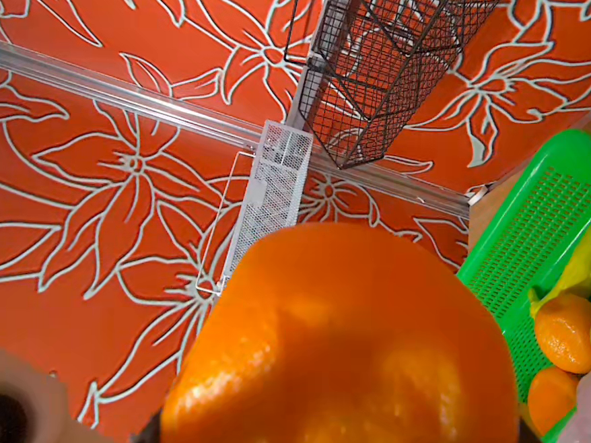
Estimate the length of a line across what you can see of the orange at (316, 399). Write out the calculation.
Physical size: about 6.2 cm
Opposite edges: (166, 400), (516, 398)
Apparent size = sqrt((516 - 166)^2 + (400 - 398)^2) = 350 px
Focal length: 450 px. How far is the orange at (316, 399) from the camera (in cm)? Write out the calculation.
Depth = focal length * physical size / apparent size = 450 * 6.2 / 350 = 8.0 cm
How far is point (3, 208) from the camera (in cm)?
72.4
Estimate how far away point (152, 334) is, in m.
0.707
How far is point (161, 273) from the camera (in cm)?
74.8
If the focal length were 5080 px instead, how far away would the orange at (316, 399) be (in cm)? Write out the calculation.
Depth = focal length * physical size / apparent size = 5080 * 6.2 / 350 = 90.0 cm
